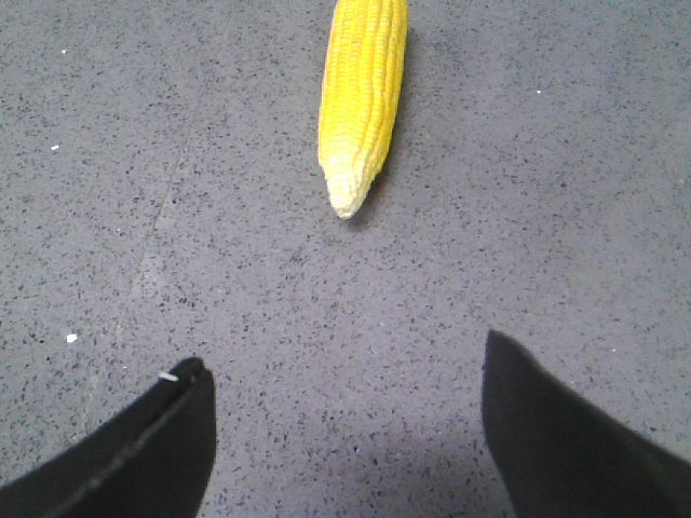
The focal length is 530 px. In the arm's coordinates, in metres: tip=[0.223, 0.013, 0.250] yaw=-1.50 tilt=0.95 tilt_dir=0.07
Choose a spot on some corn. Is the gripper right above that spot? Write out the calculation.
Corn: pixel (363, 70)
Where the gripper would land: (356, 500)
Error right in the image ≈ 0.010 m
Error up in the image ≈ 0.221 m
Image right, in the arm's axes = (cos(yaw), sin(yaw)) = (cos(-1.50), sin(-1.50)) = (0.071, -0.997)
Image up, in the arm's axes = (-sin(yaw), cos(yaw)) = (0.997, 0.071)
Move = error right · image right + error up · image up = 0.010 · (0.071, -0.997) + 0.221 · (0.997, 0.071) = (0.221, 0.006) m
New position = tip + move = (0.223, 0.013) + (0.221, 0.006) = (0.444, 0.019) m
Length of the move = √(0.221² + 0.006²) = 0.221 m
Lined up (within 0.02 m)? 0.221 ≥ 0.02, so no
